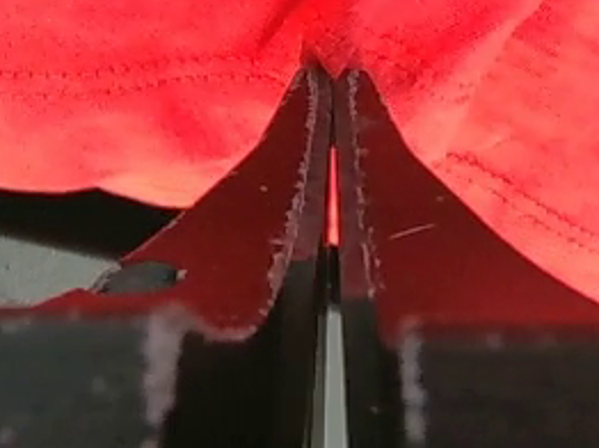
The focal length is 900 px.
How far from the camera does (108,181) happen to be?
7.46 inches

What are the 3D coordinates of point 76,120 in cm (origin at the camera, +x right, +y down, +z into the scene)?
(-4.5, -2.1, 18.0)

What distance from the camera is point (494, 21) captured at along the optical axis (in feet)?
0.553

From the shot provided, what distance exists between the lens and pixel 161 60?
0.174 meters

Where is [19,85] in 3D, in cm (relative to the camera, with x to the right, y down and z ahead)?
(-5.6, -2.8, 17.6)

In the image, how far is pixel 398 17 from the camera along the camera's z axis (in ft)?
0.558

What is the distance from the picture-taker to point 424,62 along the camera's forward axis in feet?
0.572

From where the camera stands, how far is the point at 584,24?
179 millimetres

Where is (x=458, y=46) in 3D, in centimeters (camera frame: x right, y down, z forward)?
(3.2, -3.5, 17.2)

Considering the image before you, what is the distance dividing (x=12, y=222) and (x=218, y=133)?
0.053 meters

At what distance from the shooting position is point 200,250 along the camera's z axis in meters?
0.086

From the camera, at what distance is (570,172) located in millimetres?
194

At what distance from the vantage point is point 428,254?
0.269 ft
